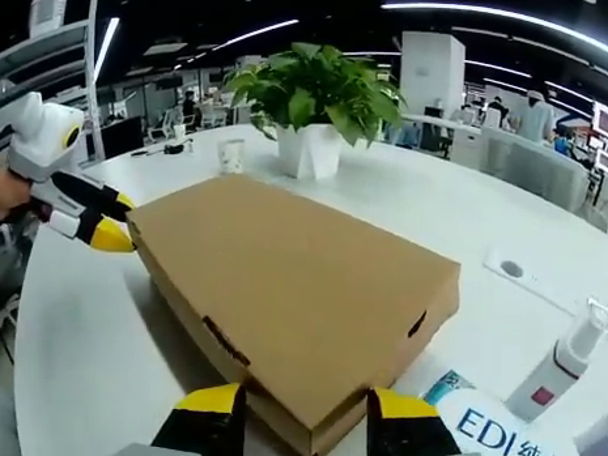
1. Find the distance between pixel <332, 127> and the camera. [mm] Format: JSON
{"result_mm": 552}
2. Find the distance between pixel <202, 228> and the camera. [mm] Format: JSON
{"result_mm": 209}
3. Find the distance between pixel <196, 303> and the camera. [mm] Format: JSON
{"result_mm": 135}
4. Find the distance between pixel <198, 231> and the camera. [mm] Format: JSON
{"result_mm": 204}
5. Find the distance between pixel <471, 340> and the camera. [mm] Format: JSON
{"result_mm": 216}
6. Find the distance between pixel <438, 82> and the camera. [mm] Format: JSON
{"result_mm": 4385}
